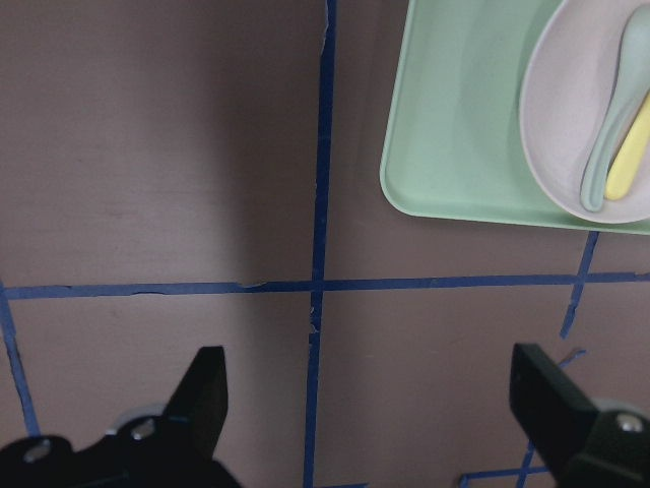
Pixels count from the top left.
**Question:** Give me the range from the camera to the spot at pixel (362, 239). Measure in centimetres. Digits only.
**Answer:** 37.7

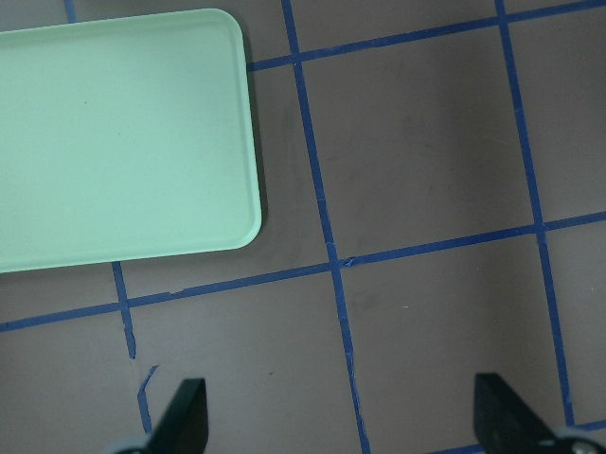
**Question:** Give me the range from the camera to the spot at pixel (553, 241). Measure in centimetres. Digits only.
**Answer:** 49.8

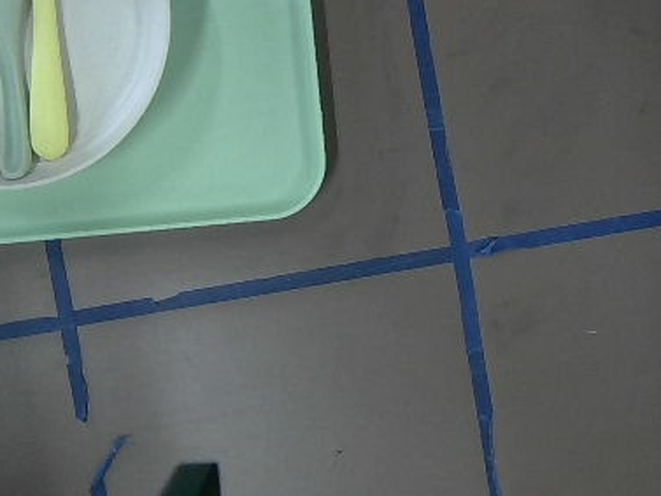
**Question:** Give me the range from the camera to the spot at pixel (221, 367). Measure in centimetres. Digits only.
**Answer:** 51.2

